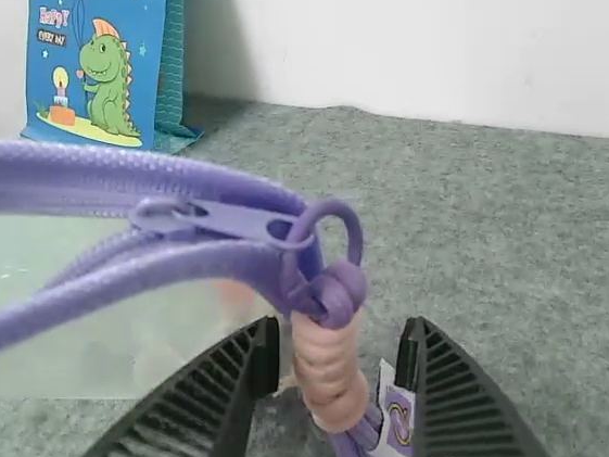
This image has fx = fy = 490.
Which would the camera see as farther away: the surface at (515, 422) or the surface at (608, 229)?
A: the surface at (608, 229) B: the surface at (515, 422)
A
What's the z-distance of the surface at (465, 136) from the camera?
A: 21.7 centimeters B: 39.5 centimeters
B
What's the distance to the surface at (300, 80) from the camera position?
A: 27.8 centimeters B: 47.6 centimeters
B
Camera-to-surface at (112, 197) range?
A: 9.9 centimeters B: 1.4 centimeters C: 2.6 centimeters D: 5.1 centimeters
A
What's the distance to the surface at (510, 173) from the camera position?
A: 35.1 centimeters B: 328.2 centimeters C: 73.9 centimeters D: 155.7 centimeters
A
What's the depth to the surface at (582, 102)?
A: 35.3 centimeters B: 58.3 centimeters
A
